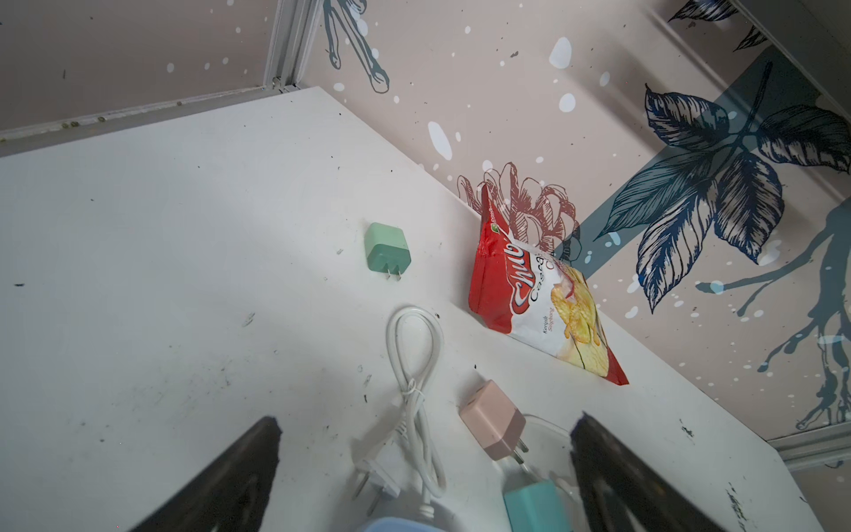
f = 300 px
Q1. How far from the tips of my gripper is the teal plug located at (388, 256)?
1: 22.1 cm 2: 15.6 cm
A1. 1

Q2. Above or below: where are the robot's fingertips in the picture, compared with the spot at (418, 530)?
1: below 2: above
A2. 2

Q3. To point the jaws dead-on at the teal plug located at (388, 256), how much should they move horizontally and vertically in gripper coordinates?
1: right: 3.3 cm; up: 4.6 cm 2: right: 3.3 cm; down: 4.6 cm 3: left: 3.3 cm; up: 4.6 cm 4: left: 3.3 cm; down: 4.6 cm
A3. 4

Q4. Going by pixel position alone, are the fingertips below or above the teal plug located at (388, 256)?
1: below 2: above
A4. 1

